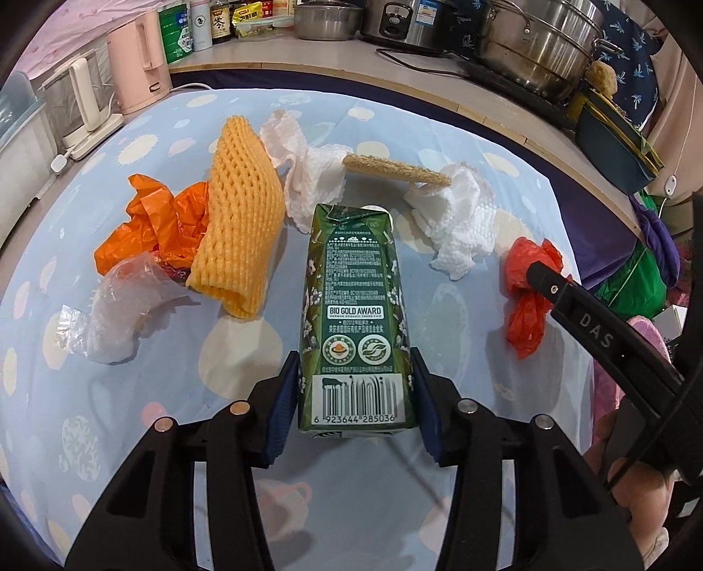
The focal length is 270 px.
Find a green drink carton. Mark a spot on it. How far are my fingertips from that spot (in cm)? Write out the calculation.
Where the fingertips would meet: pixel (351, 355), depth: about 13.1 cm
Green drink carton: pixel (353, 316), depth: about 10.8 cm
Forward = object depth - fingertip depth = 10.8 - 13.1 = -2.3 cm
Right of the fingertips: about 0.1 cm
Down from the fingertips: about -2.2 cm
Total distance = sqrt(forward^2 + right^2 + down^2) = sqrt((-2.3)^2 + 0.1^2 + (-2.2)^2) = 3.2 cm
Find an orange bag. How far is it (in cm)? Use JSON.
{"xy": [154, 219], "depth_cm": 10.7}
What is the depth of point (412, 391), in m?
0.094
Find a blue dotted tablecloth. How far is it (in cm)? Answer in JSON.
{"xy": [131, 395], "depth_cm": 11.9}
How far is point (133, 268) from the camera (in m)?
0.110
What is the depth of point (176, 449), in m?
0.054
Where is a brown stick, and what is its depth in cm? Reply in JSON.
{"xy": [395, 171], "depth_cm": 14.6}
